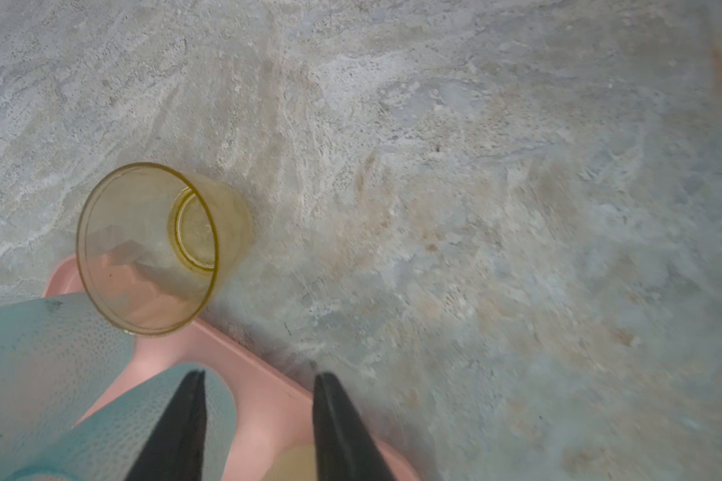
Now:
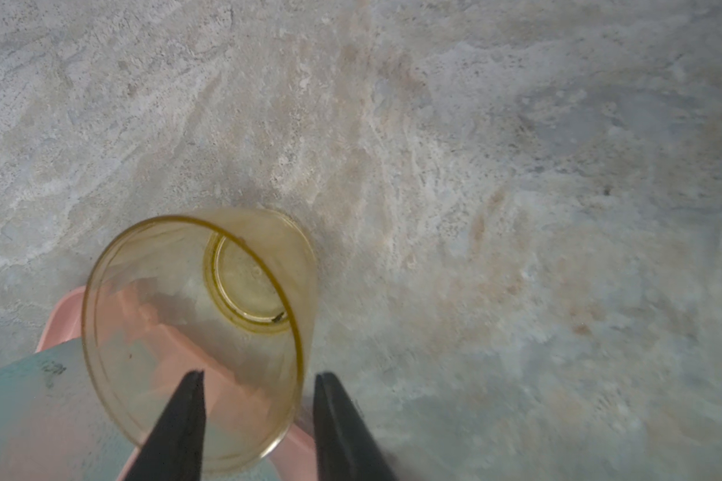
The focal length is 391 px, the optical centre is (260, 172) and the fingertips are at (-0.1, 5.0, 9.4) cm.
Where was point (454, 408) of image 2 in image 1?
[353, 318]
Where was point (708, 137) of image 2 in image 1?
[493, 108]
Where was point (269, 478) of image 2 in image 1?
[222, 390]
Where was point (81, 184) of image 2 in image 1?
[73, 176]
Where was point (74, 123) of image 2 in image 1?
[68, 129]
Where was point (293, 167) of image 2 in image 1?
[232, 149]
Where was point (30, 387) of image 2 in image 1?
[36, 310]
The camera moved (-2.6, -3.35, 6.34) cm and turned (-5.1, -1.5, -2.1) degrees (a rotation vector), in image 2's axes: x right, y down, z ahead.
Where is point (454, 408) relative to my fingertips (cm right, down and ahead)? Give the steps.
Same point in image 1: (353, 318)
Lens distortion: small
Corrected for the turn = (353, 318) rotated by (5.1, 1.5, 2.1) degrees = (356, 284)
Disparity in y = 284 - 408 = -124 px
Pixels from centre = 284 - 172 = 112 px
Depth = (focal length * move down - pixels from centre * move ahead) / disparity = (391 * (-3.35) - 112 * 6.34) / (-124) = (-1309.85 - 710.08) / (-124) = -2019.93 / (-124) = 16.3 cm
Right of the camera ~ 8.1 cm
Down from the camera ~ 9.3 cm
From the fingertips = (right, down, depth) - fingertips = (8.1, 9.3, 16.3) - (-0.1, 5.0, 9.4) = (8.2, 4.3, 6.9) cm
Between the fingers? no
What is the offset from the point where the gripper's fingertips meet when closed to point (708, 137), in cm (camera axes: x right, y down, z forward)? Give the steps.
Same point in image 1: (493, 108)
Lens distortion: small
Corrected for the turn = (493, 108) rotated by (5.1, 1.5, 2.1) degrees = (514, 79)
Disparity in x = 514 - 708 = -194 px
Pixels from centre = 514 - 260 = 254 px
Depth = (focal length * move right - pixels from centre * move ahead) / disparity = (391 * (-2.6) - 254 * 6.34) / (-194) = (-1016.6 - 1610.36) / (-194) = -2626.96 / (-194) = 13.5 cm
Right of the camera ~ 15.6 cm
Down from the camera ~ -1.1 cm
From the fingertips = (right, down, depth) - fingertips = (15.6, -1.1, 13.5) - (-0.1, 5.0, 9.4) = (15.7, -6.1, 4.1) cm
Between the fingers? no
